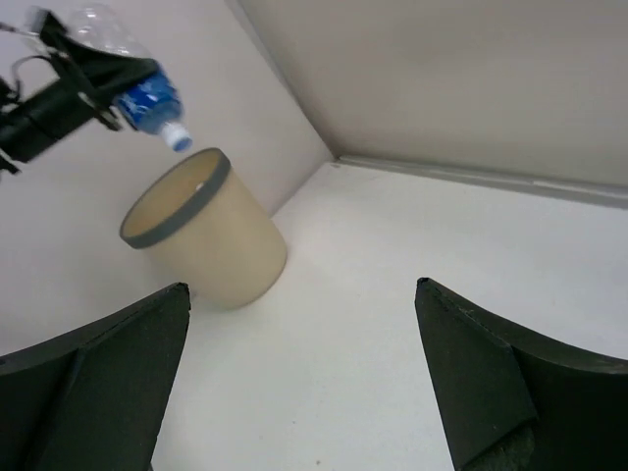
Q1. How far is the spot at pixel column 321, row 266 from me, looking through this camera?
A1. around 73.4 centimeters

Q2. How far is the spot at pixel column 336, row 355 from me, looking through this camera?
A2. around 57.6 centimeters

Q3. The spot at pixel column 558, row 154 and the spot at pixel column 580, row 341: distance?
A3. around 27.7 centimeters

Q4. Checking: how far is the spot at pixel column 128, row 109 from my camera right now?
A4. around 47.3 centimeters

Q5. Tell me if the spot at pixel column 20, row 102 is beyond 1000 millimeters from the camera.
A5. no

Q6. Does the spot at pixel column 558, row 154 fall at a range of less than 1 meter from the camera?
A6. yes

